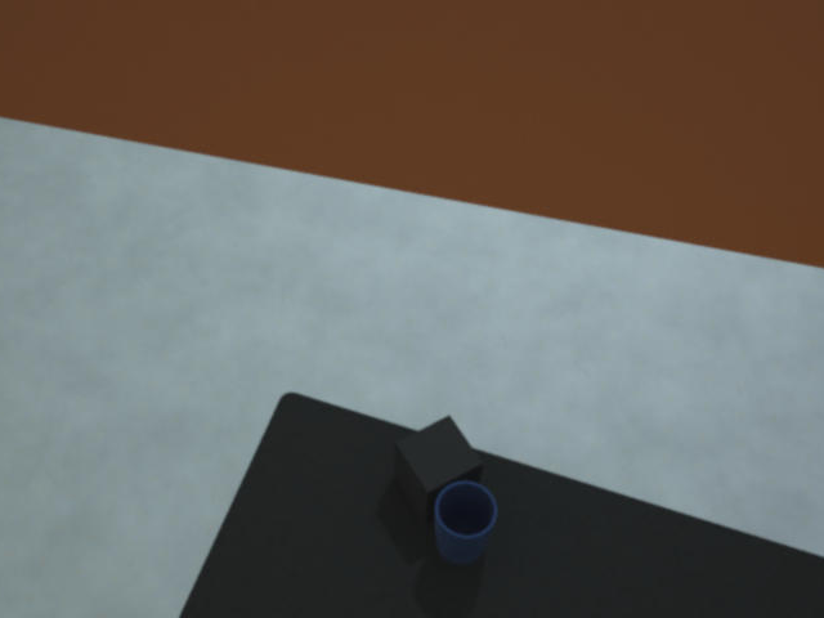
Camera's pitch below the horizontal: 55°
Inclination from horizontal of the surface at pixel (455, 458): 0°
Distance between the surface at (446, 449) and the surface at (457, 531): 8 cm
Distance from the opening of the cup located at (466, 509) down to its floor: 7 cm
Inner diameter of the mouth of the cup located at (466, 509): 5 cm
